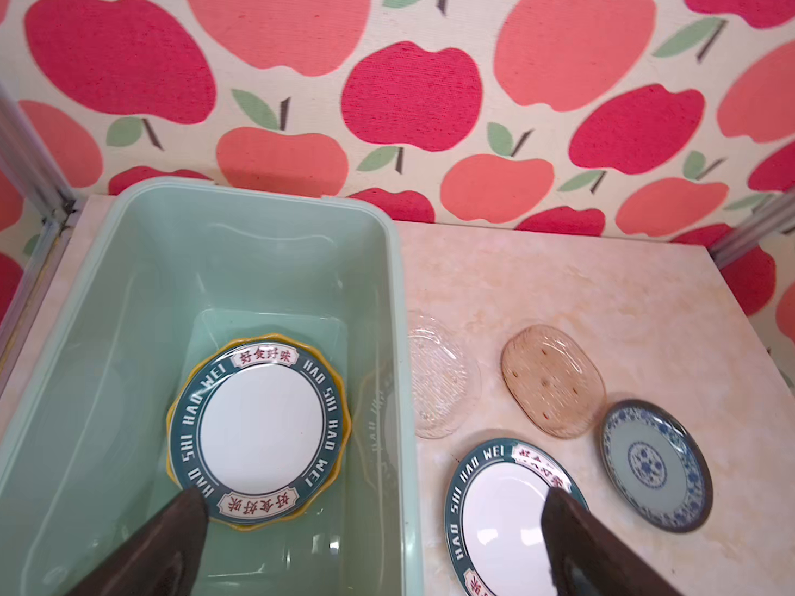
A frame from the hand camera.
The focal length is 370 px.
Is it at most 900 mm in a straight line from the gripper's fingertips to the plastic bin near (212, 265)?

Yes

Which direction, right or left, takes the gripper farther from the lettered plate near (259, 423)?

right

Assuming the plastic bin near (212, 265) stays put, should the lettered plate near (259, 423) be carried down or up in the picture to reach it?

up

